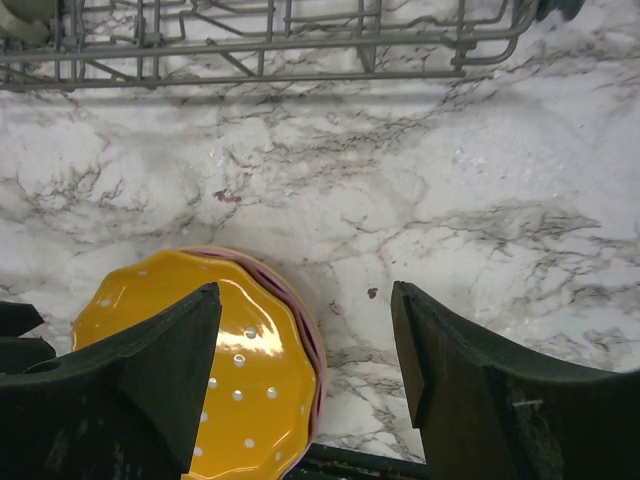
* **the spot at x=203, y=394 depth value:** 13.0 centimetres
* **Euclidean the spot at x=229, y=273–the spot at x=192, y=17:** 21.8 centimetres
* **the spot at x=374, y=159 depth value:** 30.6 centimetres
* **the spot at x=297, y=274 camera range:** 32.8 centimetres
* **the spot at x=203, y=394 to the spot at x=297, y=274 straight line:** 20.1 centimetres
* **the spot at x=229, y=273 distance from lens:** 28.6 centimetres
